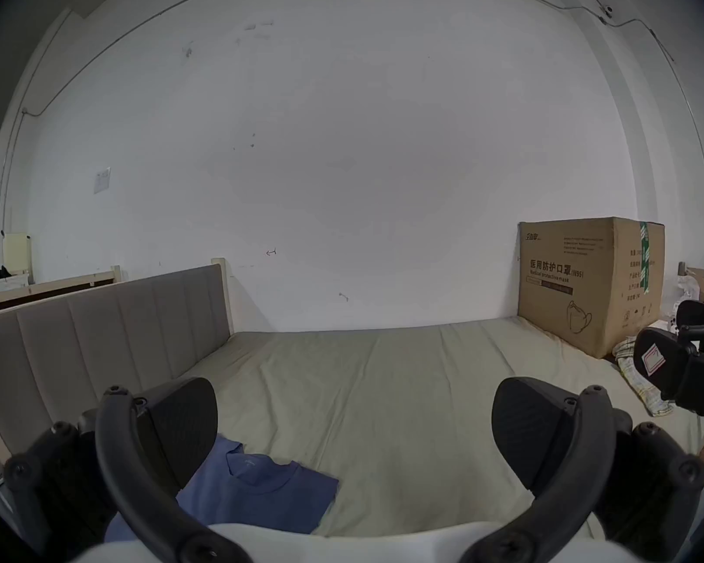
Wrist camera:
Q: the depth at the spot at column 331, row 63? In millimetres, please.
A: The spot at column 331, row 63 appears at a camera distance of 943 millimetres.
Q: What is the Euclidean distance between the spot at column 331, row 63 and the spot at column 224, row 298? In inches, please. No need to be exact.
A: The estimated distance from the spot at column 224, row 298 to the spot at column 331, row 63 is 52 inches.
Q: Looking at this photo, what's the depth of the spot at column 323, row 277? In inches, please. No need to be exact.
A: The spot at column 323, row 277 sits 45 inches from the camera.
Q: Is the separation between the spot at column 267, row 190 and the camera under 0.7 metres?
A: Nope
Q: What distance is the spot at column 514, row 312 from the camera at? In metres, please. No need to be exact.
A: Seen from the camera, the spot at column 514, row 312 lies at a depth of 1.16 metres.
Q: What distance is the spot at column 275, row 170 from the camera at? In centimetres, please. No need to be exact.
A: Seen from the camera, the spot at column 275, row 170 lies at a depth of 105 centimetres.
